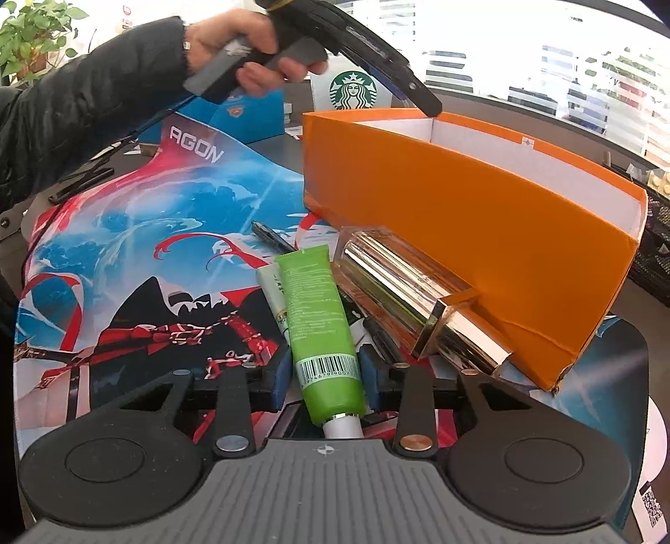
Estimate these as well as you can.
**Q: distance between the spot seen at (272, 237) and the green tube seen at (318, 310)? Reply in plain English.**
From the spot seen at (272, 237) to the green tube seen at (318, 310) it is 13.2 cm.

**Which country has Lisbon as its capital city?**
Lisbon is the capital of Portugal.

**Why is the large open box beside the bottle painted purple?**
The large open box isn't purple; it's orange on the outside.

**How big is the depth gap between the spot at pixel (386, 172) and the gold bottle seen at (415, 289)? Reply in plain English.**
Behind the gold bottle seen at (415, 289), at a greater camera distance, sits the spot at pixel (386, 172), by 4.5 cm.

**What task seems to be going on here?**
A gripper seems to be picking up a tube from among the items on the mat.

**Depth reading at the green tube seen at (318, 310)? Reply in plain English.**
From where the picture was taken, the green tube seen at (318, 310) is about 14.2 cm away.

**Which is closer to the camera if you compare the colourful mat seen at (147, 234) and the spot seen at (272, 237)? Reply in plain English.**
The colourful mat seen at (147, 234) and the spot seen at (272, 237) differ in depth, and the closer of them is the spot seen at (272, 237).

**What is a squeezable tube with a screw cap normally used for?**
It normally holds a cream or gel that is squeezed out when needed.

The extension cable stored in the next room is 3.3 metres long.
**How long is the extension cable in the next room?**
The extension cable is 3.3 metres long.

